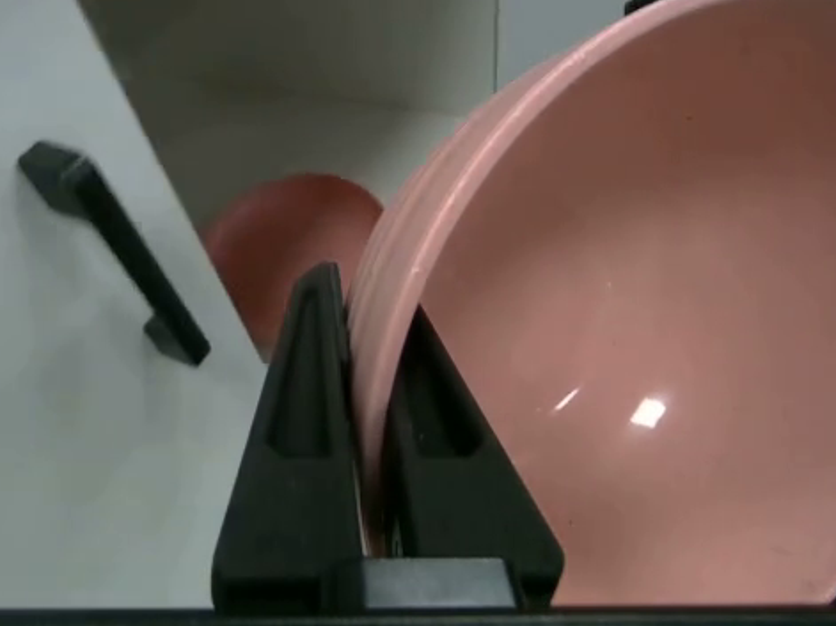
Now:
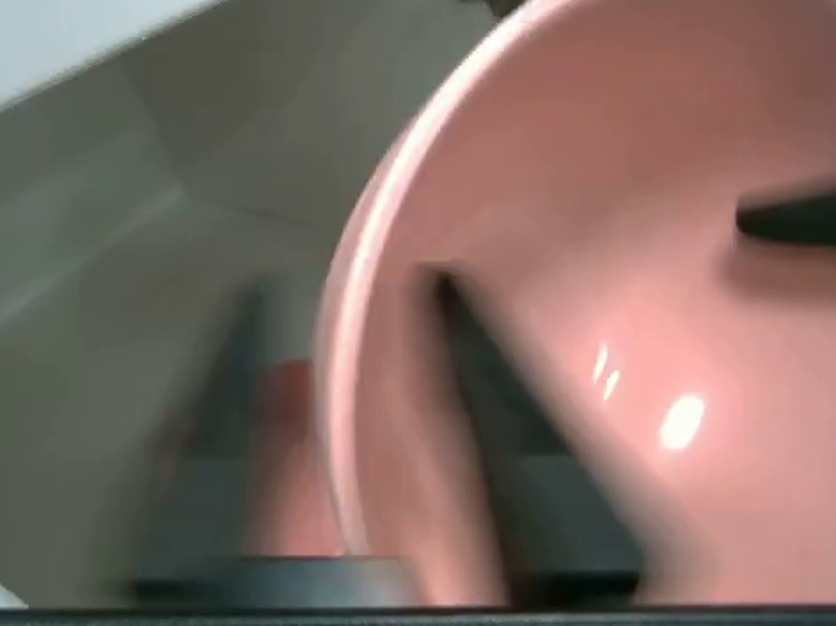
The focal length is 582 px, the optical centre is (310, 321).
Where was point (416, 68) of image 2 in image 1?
out of view
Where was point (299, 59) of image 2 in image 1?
out of view
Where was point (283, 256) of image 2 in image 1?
[245, 115]
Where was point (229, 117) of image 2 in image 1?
out of view
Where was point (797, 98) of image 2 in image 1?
out of view
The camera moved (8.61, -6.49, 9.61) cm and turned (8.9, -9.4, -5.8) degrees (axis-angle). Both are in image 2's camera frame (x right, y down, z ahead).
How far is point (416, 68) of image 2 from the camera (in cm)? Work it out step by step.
In image 1: out of view, so can't triangulate
Depth by eye ≈ 41.1 cm
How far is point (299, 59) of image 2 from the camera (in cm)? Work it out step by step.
In image 1: out of view, so can't triangulate
Depth by eye ≈ 48.3 cm
